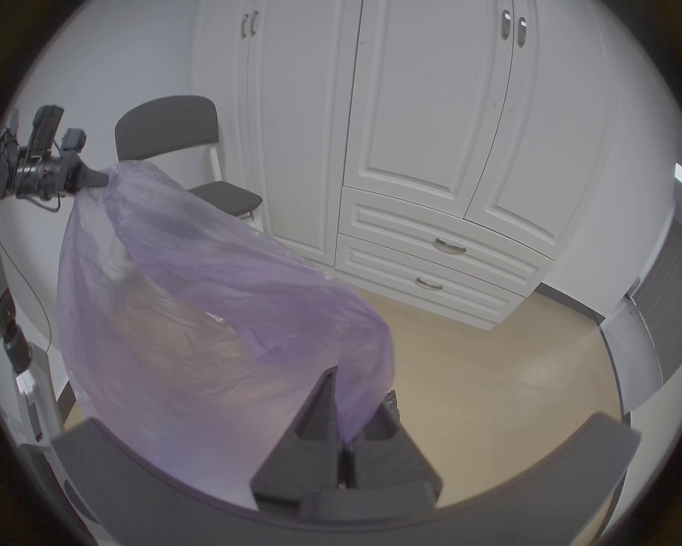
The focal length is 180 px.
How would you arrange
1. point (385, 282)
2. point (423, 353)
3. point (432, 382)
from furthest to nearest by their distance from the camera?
point (385, 282) > point (423, 353) > point (432, 382)

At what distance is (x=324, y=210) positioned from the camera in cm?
65.9

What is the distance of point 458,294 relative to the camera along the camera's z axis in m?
0.65

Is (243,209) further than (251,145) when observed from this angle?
No

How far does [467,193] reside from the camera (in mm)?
438

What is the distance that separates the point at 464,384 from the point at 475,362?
0.12m

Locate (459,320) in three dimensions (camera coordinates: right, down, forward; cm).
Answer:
(53.7, 20.8, 73.3)

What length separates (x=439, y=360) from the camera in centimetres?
60.9

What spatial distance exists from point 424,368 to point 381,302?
0.33 m

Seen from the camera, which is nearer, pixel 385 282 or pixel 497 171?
pixel 497 171

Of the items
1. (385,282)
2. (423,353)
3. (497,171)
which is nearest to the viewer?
(497,171)

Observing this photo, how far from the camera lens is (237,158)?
63.6 centimetres

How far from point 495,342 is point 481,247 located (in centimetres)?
51.0

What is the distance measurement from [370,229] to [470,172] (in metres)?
0.37

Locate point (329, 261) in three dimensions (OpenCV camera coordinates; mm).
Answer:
(-50, -57, 810)

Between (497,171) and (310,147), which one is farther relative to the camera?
(310,147)

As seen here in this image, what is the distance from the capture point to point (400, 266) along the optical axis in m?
0.68

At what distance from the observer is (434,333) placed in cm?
70.3

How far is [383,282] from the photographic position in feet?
2.52

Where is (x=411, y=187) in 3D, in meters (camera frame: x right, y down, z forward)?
(0.209, -0.254, 0.495)

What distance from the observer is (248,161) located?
2.074 feet

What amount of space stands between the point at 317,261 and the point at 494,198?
716mm

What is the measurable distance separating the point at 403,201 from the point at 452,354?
60.7 centimetres
